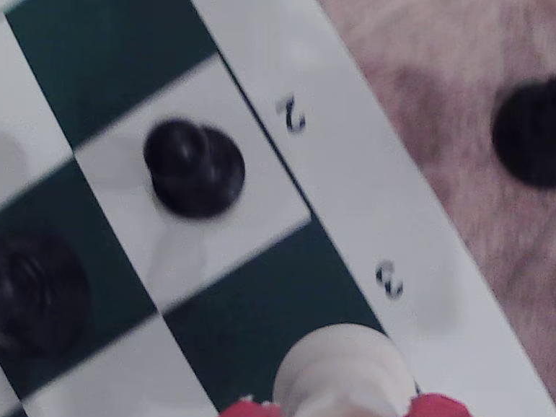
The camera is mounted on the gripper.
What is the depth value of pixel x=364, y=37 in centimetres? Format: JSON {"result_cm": 18.5}
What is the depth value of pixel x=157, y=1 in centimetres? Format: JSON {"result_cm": 18.8}
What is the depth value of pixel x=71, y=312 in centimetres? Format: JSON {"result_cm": 17.8}
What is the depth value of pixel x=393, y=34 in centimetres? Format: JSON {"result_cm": 18.5}
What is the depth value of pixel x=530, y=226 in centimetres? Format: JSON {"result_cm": 18.0}
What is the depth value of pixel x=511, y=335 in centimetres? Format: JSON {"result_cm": 17.7}
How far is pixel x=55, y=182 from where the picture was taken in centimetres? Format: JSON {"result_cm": 18.7}
